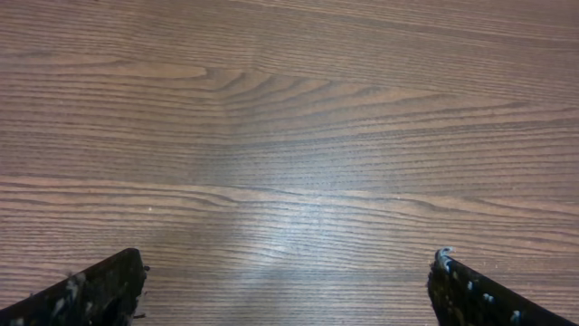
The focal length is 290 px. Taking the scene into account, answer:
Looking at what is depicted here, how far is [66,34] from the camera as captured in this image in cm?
29.1

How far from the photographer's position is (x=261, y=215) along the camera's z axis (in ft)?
0.880

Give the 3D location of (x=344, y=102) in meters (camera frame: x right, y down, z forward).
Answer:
(0.057, -0.064, 0.314)

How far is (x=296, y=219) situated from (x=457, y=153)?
0.627ft

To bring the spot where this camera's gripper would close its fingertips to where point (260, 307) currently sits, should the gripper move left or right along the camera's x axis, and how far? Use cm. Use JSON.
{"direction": "left", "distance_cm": 2.5}

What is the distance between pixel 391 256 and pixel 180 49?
11.60 inches

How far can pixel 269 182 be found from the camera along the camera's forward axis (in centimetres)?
27.8

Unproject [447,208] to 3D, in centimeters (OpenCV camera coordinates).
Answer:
(15.9, 4.6, 29.6)

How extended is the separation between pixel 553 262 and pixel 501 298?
326mm

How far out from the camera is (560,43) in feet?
1.267

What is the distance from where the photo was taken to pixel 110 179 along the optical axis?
25.8 centimetres

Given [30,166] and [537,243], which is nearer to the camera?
[30,166]

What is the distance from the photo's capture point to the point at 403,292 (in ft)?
0.875

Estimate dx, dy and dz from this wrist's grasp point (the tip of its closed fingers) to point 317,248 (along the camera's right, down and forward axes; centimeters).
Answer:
(2.5, 4.4, 17.2)

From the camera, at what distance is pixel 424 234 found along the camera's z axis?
285mm

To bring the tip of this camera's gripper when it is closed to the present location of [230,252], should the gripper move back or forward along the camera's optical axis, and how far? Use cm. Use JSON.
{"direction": "forward", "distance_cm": 16.0}

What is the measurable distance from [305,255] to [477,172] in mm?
207

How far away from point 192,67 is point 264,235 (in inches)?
7.25

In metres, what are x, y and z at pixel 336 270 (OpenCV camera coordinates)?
(0.041, 0.096, 0.264)

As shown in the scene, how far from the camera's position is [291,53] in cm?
32.2

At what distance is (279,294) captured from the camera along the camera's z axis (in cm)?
25.2

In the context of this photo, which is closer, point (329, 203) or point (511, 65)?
point (329, 203)

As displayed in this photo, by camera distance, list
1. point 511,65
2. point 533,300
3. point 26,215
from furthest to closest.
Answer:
point 511,65 → point 533,300 → point 26,215

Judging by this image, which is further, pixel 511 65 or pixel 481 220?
pixel 511 65

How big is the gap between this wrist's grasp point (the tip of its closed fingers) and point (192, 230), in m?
0.183

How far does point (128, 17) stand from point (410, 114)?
31.8 centimetres

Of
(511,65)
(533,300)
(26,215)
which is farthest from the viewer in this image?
(511,65)
